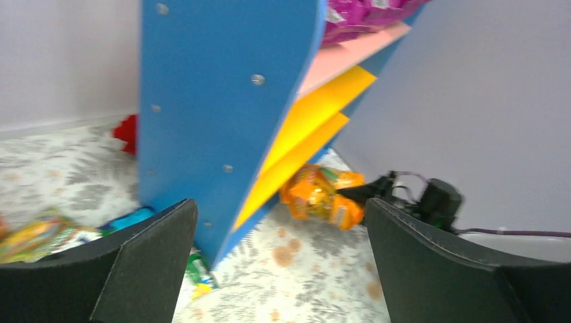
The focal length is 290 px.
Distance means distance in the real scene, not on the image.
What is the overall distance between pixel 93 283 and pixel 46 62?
0.643 meters

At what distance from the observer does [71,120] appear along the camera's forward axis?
24.85 inches

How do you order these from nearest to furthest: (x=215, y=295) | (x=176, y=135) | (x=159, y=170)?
(x=176, y=135) < (x=159, y=170) < (x=215, y=295)

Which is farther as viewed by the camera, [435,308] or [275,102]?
[275,102]

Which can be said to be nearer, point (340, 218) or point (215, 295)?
point (215, 295)

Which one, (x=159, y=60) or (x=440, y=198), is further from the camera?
(x=440, y=198)

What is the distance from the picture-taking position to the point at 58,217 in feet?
1.484

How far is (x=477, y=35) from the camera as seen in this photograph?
0.610 meters

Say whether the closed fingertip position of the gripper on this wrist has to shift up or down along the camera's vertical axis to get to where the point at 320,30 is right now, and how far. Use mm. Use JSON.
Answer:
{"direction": "up", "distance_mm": 122}

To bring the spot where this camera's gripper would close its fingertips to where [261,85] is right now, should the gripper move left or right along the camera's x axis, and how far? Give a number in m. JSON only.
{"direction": "left", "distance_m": 0.021}

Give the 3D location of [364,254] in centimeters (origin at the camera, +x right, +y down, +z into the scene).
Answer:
(18.5, 21.5, 68.9)

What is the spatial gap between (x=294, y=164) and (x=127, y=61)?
420 millimetres

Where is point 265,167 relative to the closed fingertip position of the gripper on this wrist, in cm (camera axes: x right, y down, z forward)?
(-2.5, -1.6, 21.8)

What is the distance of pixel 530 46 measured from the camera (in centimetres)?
56.0

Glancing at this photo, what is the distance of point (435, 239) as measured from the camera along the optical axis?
0.089 m

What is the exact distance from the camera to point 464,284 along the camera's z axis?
0.224 ft

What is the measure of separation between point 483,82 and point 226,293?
0.688m

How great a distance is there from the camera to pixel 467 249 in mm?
79

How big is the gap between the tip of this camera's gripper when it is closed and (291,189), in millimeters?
436

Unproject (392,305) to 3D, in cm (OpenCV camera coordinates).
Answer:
(4.2, 5.6, 11.4)

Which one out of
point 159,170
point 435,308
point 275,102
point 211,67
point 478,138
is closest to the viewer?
point 435,308

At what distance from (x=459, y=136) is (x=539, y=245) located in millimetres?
366

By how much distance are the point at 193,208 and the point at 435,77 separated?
721mm

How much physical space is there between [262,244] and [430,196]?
0.345 metres

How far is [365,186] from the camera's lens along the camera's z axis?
0.615 metres

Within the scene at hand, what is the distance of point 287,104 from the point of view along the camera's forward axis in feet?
0.867

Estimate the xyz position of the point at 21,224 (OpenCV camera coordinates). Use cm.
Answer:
(-43.6, 9.8, 47.0)
